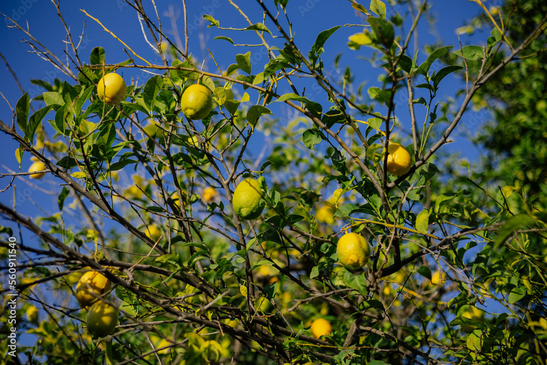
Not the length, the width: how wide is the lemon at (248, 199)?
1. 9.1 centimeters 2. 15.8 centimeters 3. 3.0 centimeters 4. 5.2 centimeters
4
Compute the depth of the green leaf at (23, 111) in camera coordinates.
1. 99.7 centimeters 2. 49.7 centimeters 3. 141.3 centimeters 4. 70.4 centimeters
4
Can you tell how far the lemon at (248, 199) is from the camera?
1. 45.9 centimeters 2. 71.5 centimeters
2
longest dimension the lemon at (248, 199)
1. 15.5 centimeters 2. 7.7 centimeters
2
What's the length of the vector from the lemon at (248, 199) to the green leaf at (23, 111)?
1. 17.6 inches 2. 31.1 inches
1
